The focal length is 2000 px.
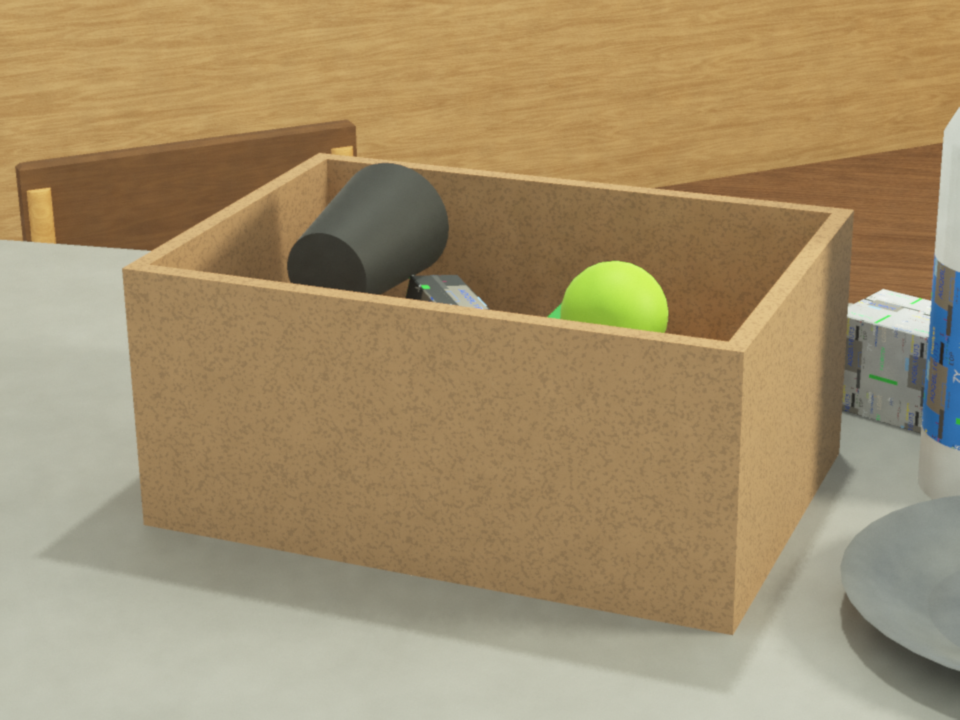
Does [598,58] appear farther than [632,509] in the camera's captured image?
Yes

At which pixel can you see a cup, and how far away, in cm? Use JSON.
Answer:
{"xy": [372, 233], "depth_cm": 123.3}

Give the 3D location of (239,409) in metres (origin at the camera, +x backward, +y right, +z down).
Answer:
(-1.190, -0.143, 0.029)

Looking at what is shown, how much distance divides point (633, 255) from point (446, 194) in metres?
0.138

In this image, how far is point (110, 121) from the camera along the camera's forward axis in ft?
14.463

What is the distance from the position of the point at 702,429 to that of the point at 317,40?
11.784 ft

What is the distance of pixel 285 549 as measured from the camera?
1214mm

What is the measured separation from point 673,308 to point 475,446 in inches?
9.91

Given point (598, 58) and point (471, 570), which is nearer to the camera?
point (471, 570)

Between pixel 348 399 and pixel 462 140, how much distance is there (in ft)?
12.072

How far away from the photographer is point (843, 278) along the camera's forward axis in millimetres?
1271

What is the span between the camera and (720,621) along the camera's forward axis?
111.4 centimetres

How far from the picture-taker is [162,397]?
120.9cm

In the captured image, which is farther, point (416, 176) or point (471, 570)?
point (416, 176)

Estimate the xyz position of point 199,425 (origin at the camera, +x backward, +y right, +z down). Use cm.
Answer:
(-120.6, -16.9, 4.0)

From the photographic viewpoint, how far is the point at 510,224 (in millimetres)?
1358

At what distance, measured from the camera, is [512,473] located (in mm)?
1132

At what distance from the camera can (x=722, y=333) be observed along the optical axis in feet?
4.350
